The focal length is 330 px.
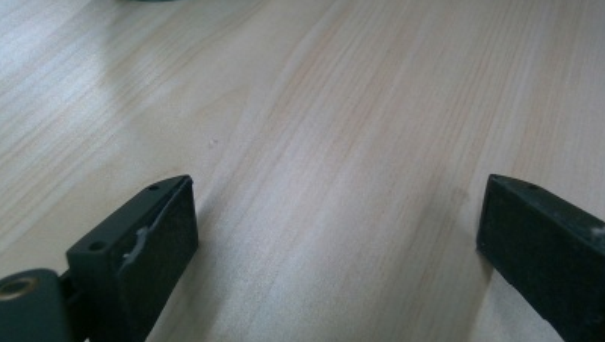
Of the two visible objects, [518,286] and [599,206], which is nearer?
[518,286]

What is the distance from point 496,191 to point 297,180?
0.06 metres

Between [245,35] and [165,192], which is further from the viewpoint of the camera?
[245,35]

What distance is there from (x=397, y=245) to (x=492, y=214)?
0.03 meters

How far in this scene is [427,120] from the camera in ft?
0.41

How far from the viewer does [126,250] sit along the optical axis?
62mm

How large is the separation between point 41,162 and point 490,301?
0.506 ft

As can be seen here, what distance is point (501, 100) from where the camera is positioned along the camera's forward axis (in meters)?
0.13

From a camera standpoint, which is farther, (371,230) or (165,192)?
(371,230)

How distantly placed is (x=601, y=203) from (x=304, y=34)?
0.421 ft

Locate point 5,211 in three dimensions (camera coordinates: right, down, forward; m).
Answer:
(-0.097, 0.013, 0.107)

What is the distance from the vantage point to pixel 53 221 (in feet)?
0.35

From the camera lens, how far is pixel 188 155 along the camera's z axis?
117 mm

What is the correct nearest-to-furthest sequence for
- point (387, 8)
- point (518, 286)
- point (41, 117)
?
point (518, 286)
point (41, 117)
point (387, 8)

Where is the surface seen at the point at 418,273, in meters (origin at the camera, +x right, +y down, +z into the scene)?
(0.035, 0.031, 0.098)

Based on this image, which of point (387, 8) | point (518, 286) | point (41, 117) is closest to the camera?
point (518, 286)

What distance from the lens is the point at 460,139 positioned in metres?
0.12

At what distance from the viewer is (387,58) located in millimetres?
139

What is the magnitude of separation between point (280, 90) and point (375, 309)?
86 mm

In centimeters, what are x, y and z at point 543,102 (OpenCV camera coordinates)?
(9.6, -2.7, 12.8)

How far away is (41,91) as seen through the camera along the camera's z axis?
0.428 feet

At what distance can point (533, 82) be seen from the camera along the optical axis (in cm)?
13.3
